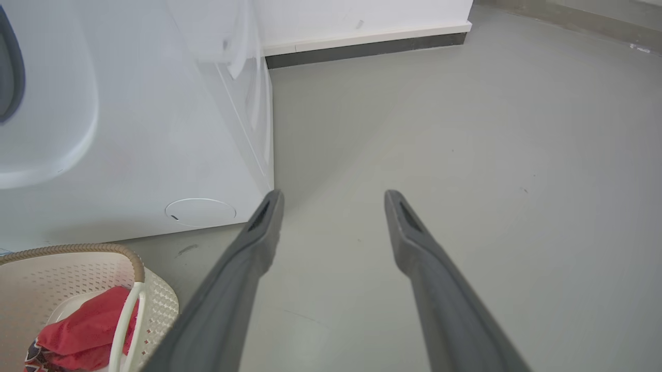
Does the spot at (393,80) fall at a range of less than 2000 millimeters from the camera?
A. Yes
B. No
A.
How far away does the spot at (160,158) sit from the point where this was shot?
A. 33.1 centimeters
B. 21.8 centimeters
A.
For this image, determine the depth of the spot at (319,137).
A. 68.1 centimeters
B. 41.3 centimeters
A.
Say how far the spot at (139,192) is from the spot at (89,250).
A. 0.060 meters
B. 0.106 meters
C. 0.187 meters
B.
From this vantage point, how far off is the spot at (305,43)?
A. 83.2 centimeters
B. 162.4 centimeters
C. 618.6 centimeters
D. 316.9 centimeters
A.
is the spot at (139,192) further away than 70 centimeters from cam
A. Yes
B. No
B.
